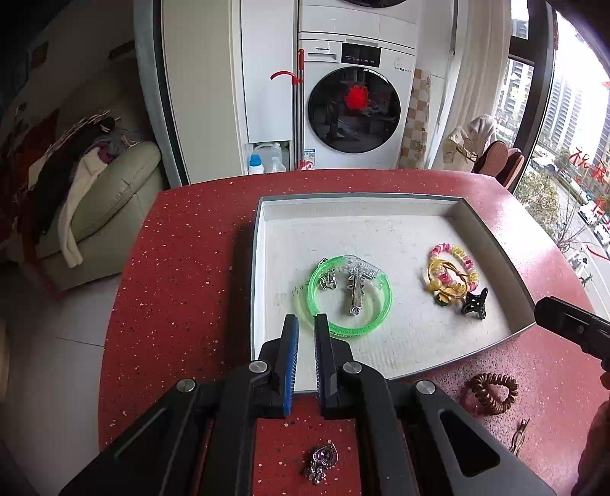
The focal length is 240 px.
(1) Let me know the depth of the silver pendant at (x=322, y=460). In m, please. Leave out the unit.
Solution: 0.122
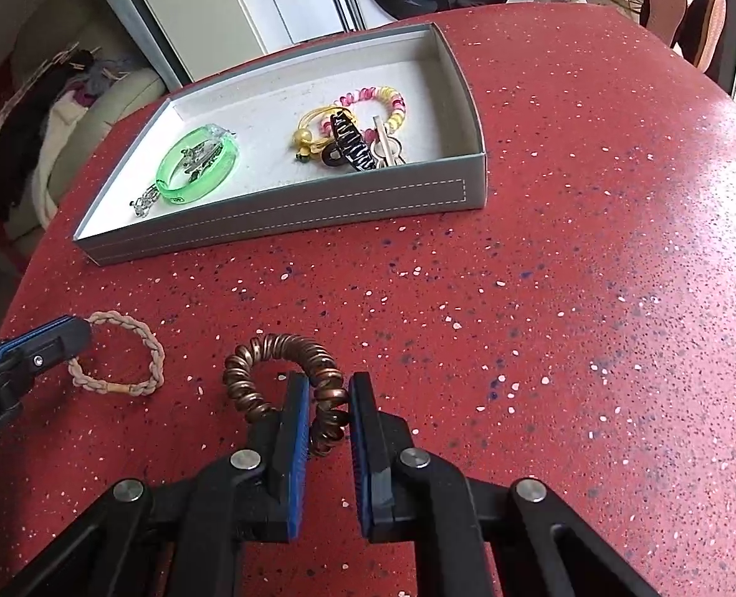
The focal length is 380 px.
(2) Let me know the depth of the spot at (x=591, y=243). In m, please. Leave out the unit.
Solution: 0.168
